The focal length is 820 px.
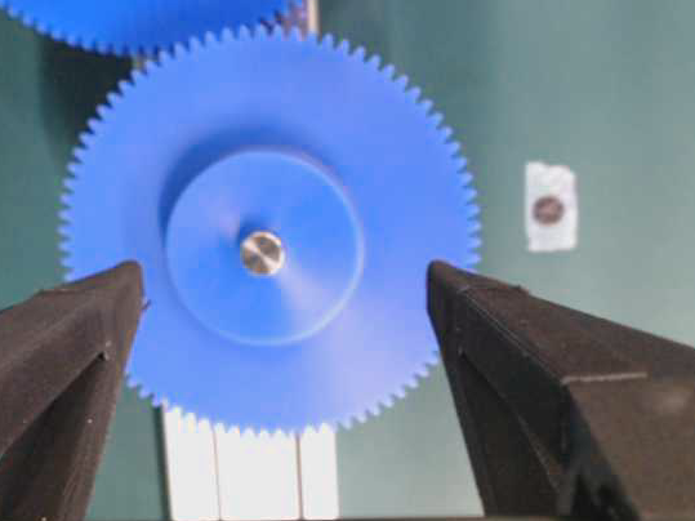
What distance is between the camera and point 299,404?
247 mm

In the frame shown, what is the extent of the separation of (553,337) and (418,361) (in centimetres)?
13.0

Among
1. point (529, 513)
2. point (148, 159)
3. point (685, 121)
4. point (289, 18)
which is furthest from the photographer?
point (685, 121)

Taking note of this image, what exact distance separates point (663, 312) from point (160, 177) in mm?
191

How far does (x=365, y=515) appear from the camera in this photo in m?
0.324

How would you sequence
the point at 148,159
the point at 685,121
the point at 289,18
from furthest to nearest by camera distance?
the point at 685,121
the point at 289,18
the point at 148,159

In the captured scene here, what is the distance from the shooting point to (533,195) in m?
0.299

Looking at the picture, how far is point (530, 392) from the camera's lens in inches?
4.38

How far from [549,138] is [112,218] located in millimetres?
155

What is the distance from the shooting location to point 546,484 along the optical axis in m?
0.129

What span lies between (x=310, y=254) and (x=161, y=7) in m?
0.086

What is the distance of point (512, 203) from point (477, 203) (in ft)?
0.041

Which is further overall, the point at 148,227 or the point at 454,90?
the point at 454,90

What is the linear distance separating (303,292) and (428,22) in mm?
113

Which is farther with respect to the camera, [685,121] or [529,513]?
[685,121]

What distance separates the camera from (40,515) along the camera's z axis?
0.121 m

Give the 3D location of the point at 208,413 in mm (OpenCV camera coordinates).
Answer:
(-42, 47, 249)

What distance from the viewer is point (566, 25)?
0.285 metres

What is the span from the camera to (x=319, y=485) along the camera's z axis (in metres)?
0.316

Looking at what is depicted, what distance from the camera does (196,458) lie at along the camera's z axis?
0.313m

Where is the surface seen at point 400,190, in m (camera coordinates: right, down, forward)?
(0.015, -0.020, 0.232)

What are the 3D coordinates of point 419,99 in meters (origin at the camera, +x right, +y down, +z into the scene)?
(0.026, -0.057, 0.291)

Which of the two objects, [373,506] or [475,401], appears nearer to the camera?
[475,401]
